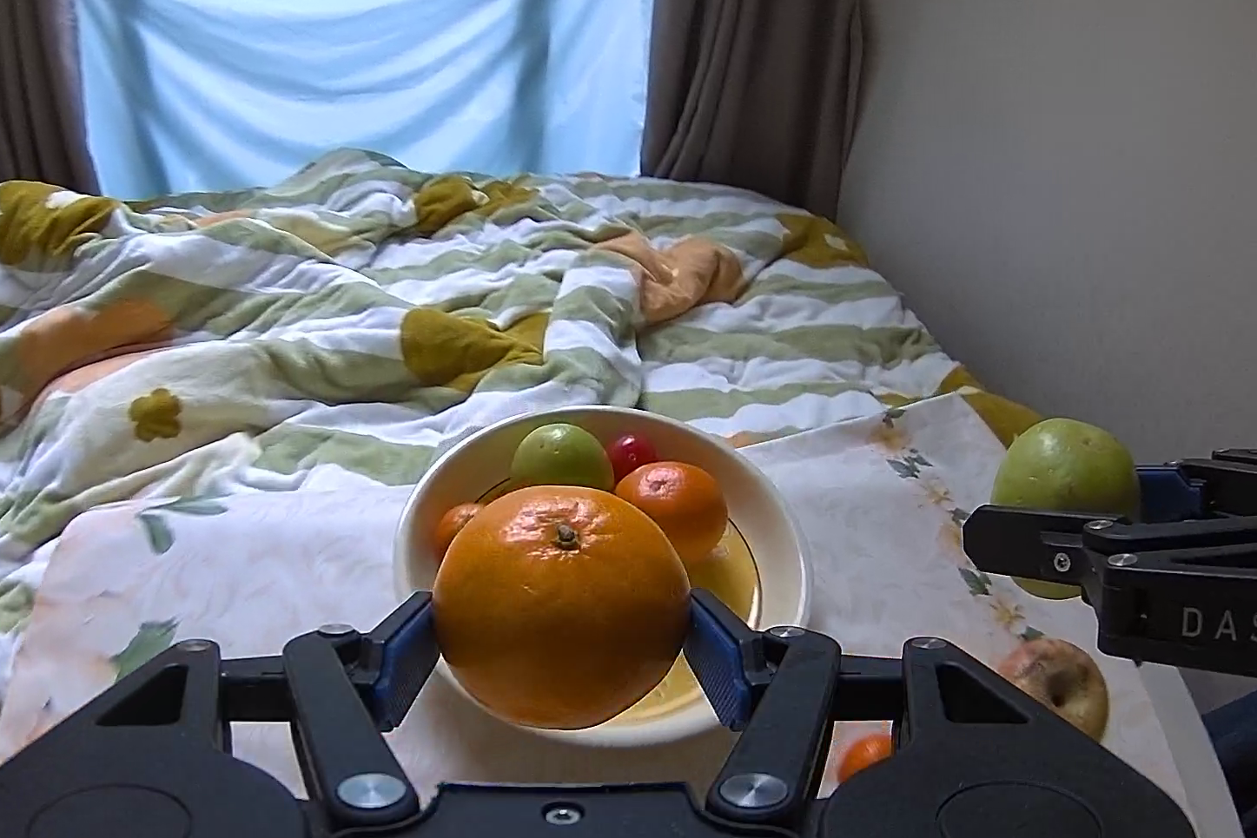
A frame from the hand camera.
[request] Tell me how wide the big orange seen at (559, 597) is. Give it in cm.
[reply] 5.1
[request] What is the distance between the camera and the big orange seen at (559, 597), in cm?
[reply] 11.8
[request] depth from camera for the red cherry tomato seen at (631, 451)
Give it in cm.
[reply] 33.7
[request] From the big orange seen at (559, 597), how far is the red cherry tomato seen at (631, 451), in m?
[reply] 0.224
